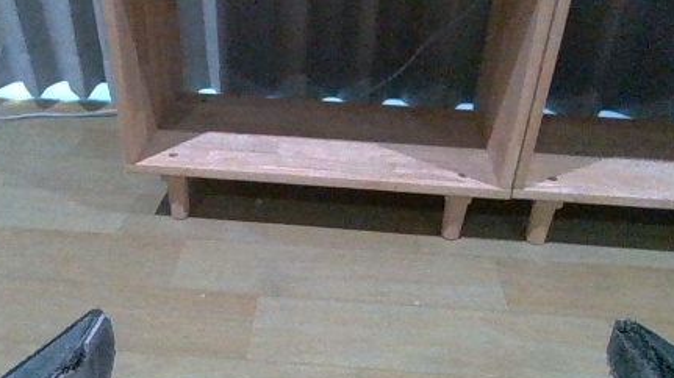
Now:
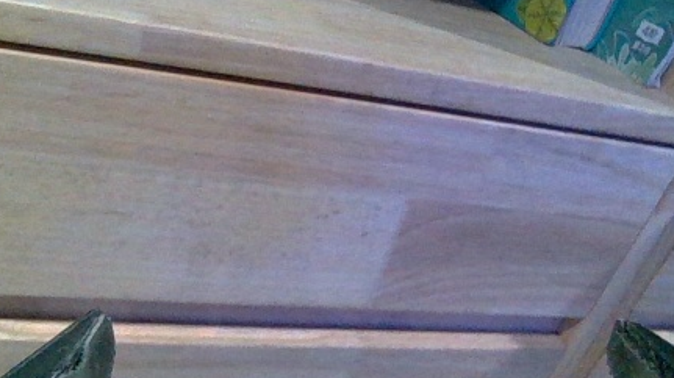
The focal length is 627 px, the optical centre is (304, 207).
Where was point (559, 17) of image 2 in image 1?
out of view
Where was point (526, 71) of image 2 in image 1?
out of view
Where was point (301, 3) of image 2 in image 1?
out of view
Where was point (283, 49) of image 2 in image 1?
out of view
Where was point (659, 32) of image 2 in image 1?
out of view
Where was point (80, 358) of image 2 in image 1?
on the gripper
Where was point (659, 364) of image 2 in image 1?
on the gripper
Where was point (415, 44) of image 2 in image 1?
out of view
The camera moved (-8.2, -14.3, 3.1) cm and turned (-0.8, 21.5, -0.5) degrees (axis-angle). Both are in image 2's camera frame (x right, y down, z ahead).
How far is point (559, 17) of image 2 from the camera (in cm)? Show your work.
In image 1: out of view, so can't triangulate
Depth: about 40.6 cm
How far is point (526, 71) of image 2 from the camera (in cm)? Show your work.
In image 1: out of view, so can't triangulate
Depth: about 34.6 cm
